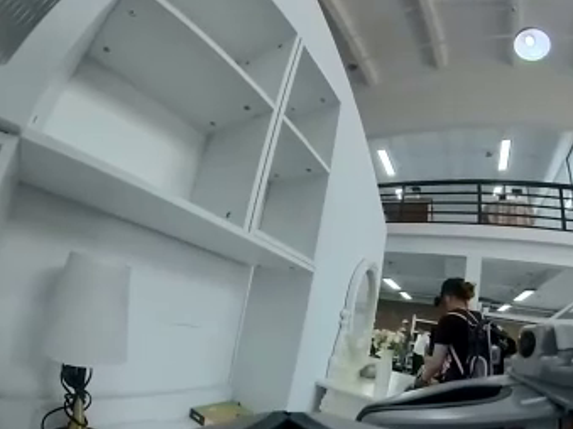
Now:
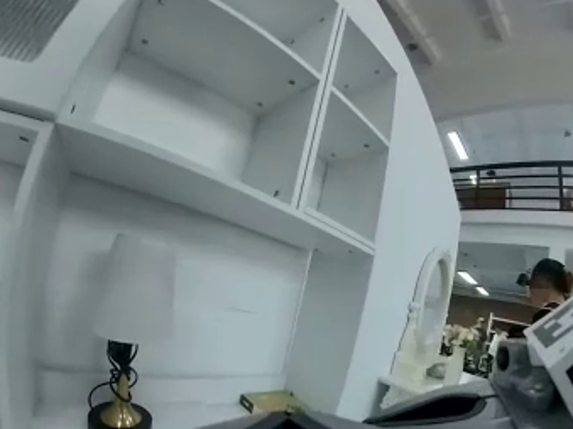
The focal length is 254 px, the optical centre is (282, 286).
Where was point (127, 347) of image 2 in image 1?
[81, 370]
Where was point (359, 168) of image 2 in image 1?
[300, 189]
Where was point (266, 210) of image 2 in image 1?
[220, 232]
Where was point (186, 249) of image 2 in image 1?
[134, 265]
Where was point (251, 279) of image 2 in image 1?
[197, 294]
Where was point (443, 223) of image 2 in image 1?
[371, 236]
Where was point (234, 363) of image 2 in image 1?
[182, 378]
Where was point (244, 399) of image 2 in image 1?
[194, 413]
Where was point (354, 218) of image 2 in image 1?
[295, 237]
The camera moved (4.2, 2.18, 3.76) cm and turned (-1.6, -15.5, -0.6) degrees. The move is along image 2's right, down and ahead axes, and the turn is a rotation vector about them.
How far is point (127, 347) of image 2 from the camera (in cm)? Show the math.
Match in image 1: (81, 370)
Lens distortion: too large to triangulate
Depth ≈ 42.2 cm
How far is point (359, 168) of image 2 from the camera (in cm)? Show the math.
Match in image 1: (300, 189)
Lens distortion: too large to triangulate
Depth ≈ 70.5 cm
